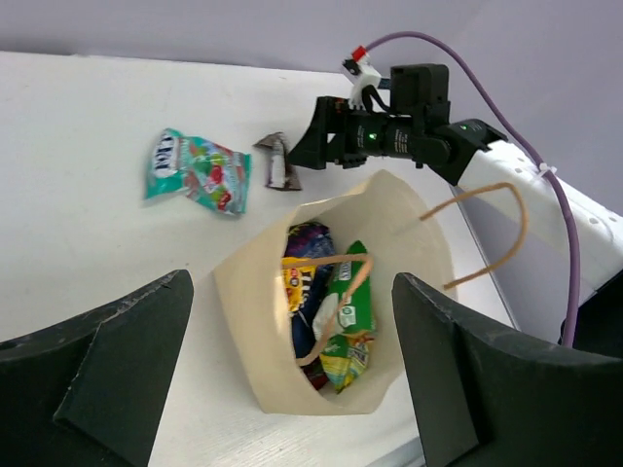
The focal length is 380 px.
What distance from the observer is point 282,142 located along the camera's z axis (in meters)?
0.645

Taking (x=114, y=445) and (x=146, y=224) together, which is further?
(x=146, y=224)

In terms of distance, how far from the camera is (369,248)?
18.03 inches

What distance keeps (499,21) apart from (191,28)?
59.3 cm

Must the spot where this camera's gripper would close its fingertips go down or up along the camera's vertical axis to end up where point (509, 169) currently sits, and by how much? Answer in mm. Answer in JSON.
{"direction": "up", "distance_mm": 88}

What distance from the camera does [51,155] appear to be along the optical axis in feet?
1.676

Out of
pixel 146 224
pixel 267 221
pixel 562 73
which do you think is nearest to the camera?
pixel 146 224

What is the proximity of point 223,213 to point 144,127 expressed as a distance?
0.588 feet

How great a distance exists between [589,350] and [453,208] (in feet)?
1.563

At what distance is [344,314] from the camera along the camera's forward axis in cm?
39.6

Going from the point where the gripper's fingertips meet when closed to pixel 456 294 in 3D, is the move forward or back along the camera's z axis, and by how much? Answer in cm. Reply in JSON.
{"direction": "forward", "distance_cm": 21.3}

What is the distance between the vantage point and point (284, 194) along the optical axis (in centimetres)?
64.8

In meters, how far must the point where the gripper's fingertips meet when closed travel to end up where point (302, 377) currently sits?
0.153

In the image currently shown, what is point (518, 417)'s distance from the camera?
0.062 metres

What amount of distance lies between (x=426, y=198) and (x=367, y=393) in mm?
539

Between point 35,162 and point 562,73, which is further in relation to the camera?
point 562,73

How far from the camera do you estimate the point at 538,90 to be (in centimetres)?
71.0

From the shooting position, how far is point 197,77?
25.99 inches

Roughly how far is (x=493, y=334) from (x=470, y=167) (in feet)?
1.263

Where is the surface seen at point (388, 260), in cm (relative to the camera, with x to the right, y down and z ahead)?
(9.6, 2.6, 43.5)

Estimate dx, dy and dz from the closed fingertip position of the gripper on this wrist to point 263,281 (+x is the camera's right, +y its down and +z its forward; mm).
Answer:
(-28, 20, 165)

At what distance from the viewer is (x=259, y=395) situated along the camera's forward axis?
1.549 feet

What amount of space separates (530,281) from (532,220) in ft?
1.479

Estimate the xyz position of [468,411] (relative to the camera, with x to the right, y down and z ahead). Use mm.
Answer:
(35, 37, 80)

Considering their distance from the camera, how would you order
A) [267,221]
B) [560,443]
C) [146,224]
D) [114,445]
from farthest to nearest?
[267,221], [146,224], [114,445], [560,443]

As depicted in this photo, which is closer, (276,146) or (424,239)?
(424,239)

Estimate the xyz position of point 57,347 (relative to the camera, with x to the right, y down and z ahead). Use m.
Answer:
(-0.048, 0.022, 0.074)
